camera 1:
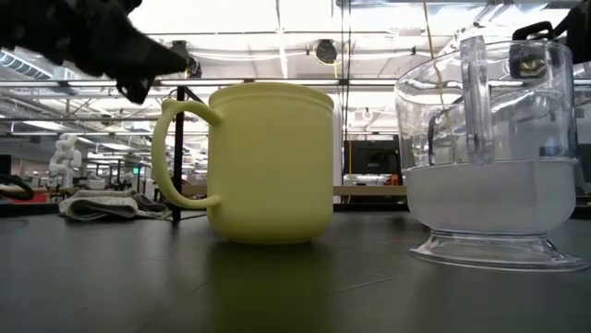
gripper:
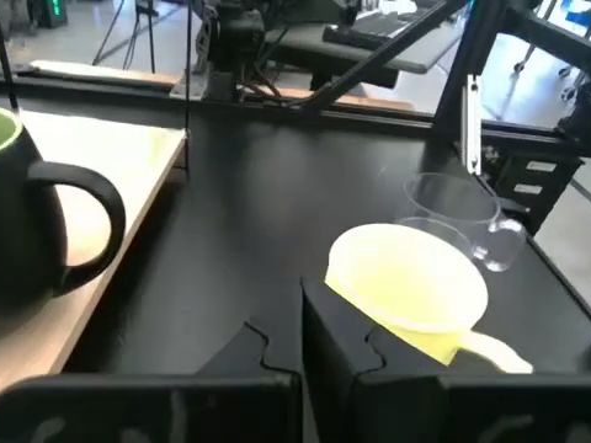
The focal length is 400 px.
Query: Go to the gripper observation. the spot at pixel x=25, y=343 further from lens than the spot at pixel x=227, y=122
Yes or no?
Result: no
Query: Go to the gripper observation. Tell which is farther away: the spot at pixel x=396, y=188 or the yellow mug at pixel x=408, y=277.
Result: the spot at pixel x=396, y=188
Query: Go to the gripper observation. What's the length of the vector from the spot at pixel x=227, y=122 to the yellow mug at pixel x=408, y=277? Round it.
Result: 18 in
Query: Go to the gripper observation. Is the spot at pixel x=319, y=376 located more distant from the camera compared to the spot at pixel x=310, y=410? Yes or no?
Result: no
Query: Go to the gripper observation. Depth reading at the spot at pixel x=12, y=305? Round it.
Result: 7 in
